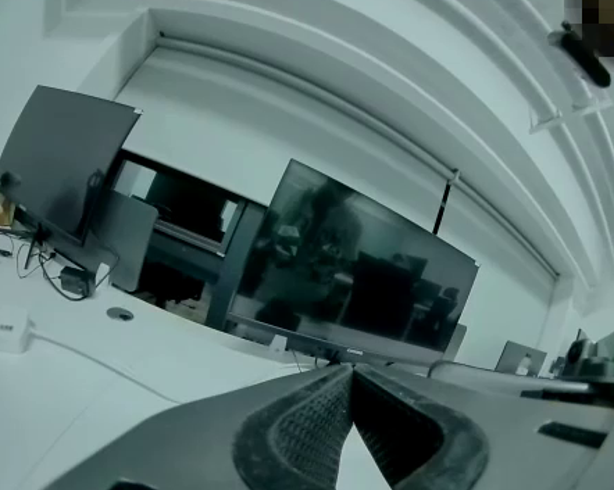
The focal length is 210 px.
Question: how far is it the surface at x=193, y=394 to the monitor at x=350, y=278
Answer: 0.37 m

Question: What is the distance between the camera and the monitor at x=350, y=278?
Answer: 0.44 m

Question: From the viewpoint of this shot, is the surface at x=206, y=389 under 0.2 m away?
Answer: No

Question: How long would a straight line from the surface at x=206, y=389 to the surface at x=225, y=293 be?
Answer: 0.53 m

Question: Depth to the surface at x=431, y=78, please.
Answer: 0.69 m

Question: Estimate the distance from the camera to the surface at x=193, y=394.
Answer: 0.28 m

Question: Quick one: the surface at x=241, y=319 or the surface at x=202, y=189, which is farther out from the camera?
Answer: The surface at x=202, y=189

